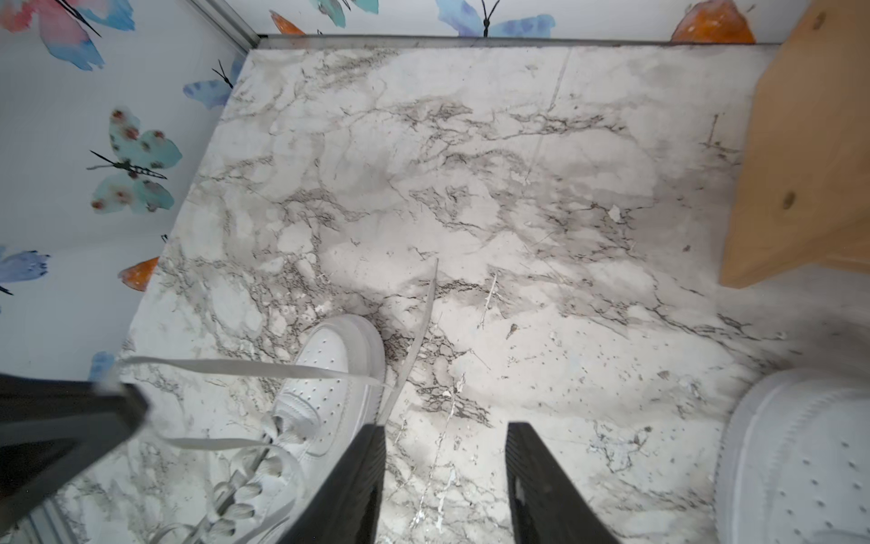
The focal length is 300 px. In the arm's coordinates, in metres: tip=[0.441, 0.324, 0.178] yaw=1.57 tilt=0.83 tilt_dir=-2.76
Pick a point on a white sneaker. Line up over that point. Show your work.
White sneaker: at (793, 471)
Spot straight below the gripper: (514, 398)
Error right in the image: about 0.139 m
Error up in the image: about -0.023 m
Image right, in the arm's axes = (cos(yaw), sin(yaw)) = (cos(1.57), sin(1.57)) = (0.001, 1.000)
Image up, in the arm's axes = (-sin(yaw), cos(yaw)) = (-1.000, 0.001)
Move = error right * image right + error up * image up = 0.139 * (0.001, 1.000) + (-0.023) * (-1.000, 0.001) = (0.023, 0.139) m
Goal = tip + move = (0.441, 0.324) + (0.023, 0.139) = (0.464, 0.463) m
Length of the move = sqrt(0.023^2 + 0.139^2) = 0.141 m
Lined up before moving (within 0.02 m)? 0.141 >= 0.02, so no
